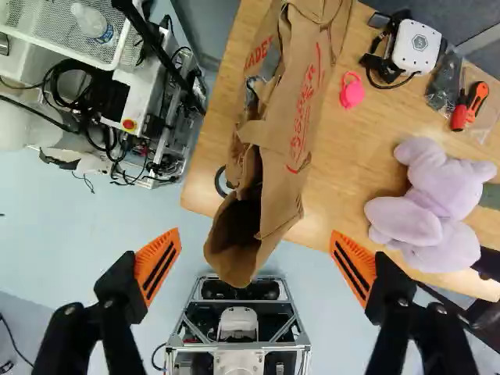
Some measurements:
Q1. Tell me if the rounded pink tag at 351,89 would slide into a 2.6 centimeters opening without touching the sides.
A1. no

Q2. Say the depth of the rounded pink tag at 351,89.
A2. about 43.0 centimeters

